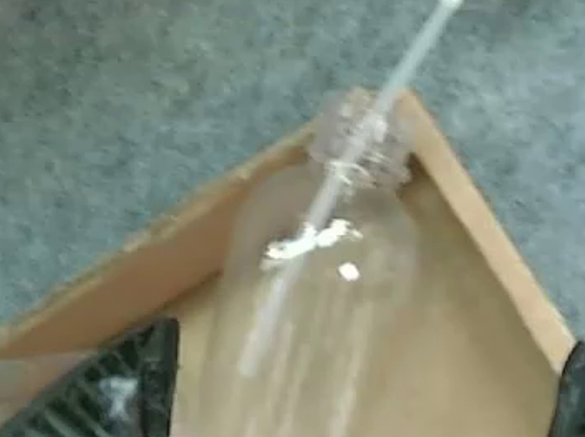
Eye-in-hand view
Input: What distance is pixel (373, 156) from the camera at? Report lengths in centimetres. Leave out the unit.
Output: 14.7
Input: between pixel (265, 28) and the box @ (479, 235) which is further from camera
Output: pixel (265, 28)
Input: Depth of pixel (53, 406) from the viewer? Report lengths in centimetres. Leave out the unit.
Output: 10.1
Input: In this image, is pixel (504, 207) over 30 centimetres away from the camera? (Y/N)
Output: N.
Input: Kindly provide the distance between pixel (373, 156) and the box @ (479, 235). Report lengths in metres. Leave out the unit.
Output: 0.025
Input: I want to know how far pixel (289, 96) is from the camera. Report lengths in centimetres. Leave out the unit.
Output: 20.2
